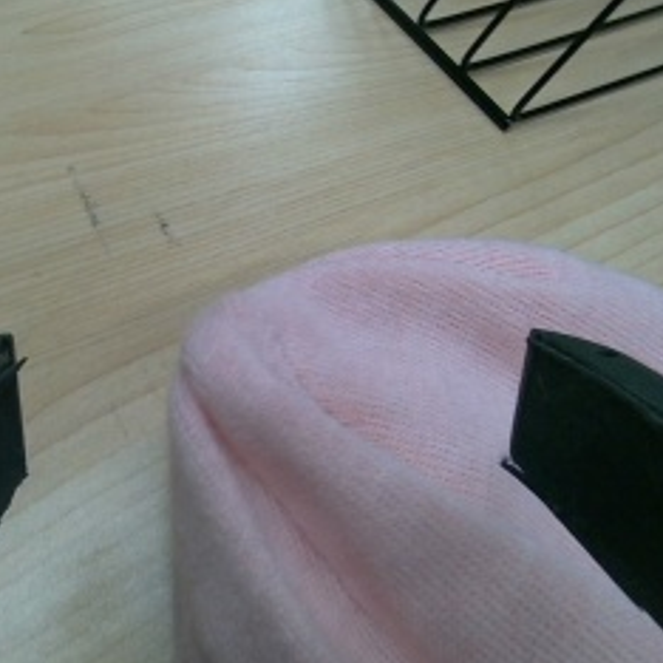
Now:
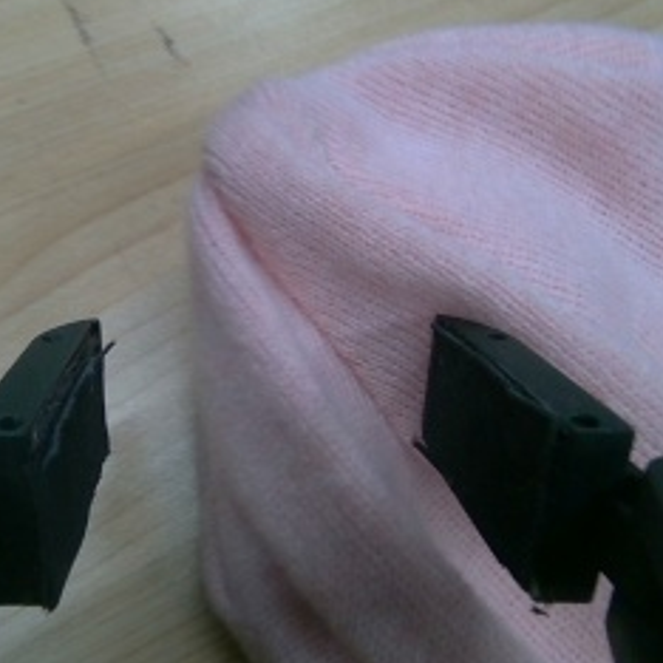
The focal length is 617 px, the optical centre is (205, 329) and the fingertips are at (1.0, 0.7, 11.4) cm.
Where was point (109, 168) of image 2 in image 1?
[108, 335]
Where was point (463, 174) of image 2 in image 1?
[399, 364]
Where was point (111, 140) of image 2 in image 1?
[112, 310]
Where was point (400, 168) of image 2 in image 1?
[346, 361]
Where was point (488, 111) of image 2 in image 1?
[421, 310]
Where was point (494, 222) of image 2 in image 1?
[421, 409]
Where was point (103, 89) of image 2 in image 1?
[107, 265]
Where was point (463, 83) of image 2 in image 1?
[399, 288]
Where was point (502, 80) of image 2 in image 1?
[430, 287]
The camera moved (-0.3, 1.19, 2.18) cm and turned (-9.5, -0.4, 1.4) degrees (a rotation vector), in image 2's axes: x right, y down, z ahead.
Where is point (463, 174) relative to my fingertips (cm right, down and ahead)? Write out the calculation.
Match in image 1: (399, 364)
Lens distortion: small
With the camera's turn undone = (399, 364) rotated by (9.5, 0.4, -1.4) degrees = (404, 257)
Disparity in y = 257 - 174 = 83 px
Pixels from centre = 257 - 329 = -72 px
Depth = (focal length × move down - pixels from centre × move ahead) / disparity = (617 × 1.19 - (-72) × 2.18) / 83 = (734.23 - (-156.96)) / 83 = 891.19 / 83 = 10.7 cm
Right of the camera = (x - centre x) × depth / focal length = (463 - 205) × 10.7 / 617 = 4.5 cm
Down from the camera = (y - centre y) × depth / focal length = (174 - 329) × 10.7 / 617 = -2.7 cm
Offset = (right, down, depth) - fingertips = (4.5, -2.7, 10.7) - (1.0, 0.7, 11.4) = (3.5, -3.4, -0.7) cm
Would closing now pinch that exact spot? no
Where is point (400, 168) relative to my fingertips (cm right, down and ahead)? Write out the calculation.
Match in image 1: (346, 361)
Lens distortion: small
With the camera's turn undone = (346, 361) rotated by (9.5, 0.4, -1.4) degrees = (351, 255)
Disparity in y = 255 - 168 = 87 px
Pixels from centre = 255 - 329 = -74 px
Depth = (focal length × move down - pixels from centre × move ahead) / disparity = (617 × 1.19 - (-74) × 2.18) / 87 = (734.23 - (-161.32)) / 87 = 895.55 / 87 = 10.3 cm
Right of the camera = (x - centre x) × depth / focal length = (400 - 205) × 10.3 / 617 = 3.3 cm
Down from the camera = (y - centre y) × depth / focal length = (168 - 329) × 10.3 / 617 = -2.7 cm
Offset = (right, down, depth) - fingertips = (3.3, -2.7, 10.3) - (1.0, 0.7, 11.4) = (2.3, -3.4, -1.1) cm
Would closing now pinch that exact spot? no
